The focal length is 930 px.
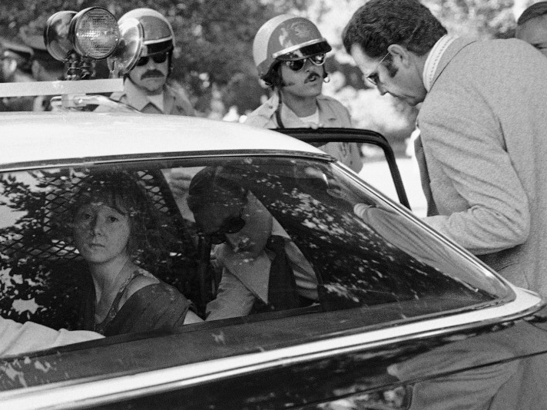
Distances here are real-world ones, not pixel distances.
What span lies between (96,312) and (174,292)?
0.25 meters

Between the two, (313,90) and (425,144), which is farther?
(313,90)

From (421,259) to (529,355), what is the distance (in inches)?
20.0

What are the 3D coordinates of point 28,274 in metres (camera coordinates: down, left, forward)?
(0.16, 0.55, 2.10)

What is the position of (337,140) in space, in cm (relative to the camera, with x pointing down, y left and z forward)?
(-23, -23, 335)

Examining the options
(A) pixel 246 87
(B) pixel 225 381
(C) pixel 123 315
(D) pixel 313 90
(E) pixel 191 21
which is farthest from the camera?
(A) pixel 246 87

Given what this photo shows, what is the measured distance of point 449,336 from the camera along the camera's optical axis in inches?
77.2

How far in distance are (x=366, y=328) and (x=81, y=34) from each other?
1.40m

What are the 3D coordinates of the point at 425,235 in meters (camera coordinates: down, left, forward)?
(0.08, -0.39, 2.41)

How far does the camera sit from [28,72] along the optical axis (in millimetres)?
8838

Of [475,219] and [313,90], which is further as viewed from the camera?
[313,90]

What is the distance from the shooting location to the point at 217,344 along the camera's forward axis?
190 centimetres

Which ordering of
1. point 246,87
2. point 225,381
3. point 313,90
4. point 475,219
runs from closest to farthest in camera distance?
point 225,381, point 475,219, point 313,90, point 246,87

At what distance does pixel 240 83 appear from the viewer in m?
19.6

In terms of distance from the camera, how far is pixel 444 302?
2180mm

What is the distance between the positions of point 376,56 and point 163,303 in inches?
50.3

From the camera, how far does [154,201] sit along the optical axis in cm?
253

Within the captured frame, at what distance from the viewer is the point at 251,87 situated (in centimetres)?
2481

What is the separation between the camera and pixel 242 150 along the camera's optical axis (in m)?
2.36

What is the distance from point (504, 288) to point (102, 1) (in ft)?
31.9

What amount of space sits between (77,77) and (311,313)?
1.29 metres

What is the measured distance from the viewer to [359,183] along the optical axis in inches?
99.2

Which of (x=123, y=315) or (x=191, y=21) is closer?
(x=123, y=315)
